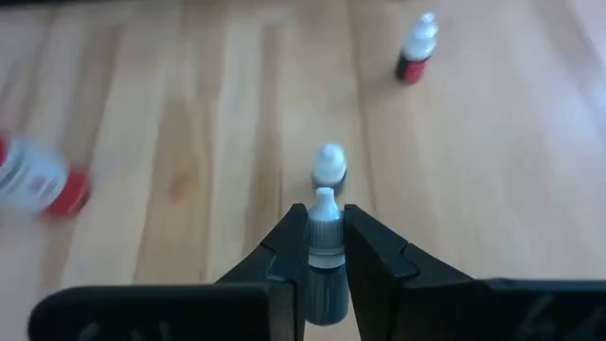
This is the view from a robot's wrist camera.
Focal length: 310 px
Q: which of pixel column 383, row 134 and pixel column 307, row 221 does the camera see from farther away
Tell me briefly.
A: Pixel column 383, row 134, I'd say.
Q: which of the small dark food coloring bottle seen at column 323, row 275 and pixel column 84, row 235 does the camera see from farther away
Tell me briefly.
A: Pixel column 84, row 235, I'd say.
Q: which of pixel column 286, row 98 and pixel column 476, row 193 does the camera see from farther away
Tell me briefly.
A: Pixel column 286, row 98, I'd say.
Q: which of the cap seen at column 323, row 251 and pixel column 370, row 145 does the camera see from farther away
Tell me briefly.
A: Pixel column 370, row 145, I'd say.
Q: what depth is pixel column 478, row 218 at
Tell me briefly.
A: It's roughly 0.174 metres from the lens.
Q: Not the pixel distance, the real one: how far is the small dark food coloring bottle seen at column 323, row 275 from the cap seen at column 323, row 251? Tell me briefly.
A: About 0.008 metres, straight-line.
